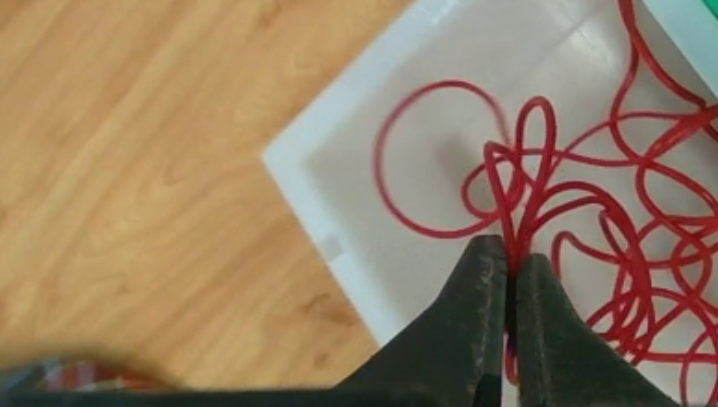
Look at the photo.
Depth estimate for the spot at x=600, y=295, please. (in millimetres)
Close to 256 mm.
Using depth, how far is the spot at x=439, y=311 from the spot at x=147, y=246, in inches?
About 11.5 in, straight-line.
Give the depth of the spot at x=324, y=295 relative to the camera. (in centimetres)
Approximately 32.7 cm.
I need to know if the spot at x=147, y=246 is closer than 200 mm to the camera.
no
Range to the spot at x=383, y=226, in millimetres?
It's about 233 mm away.
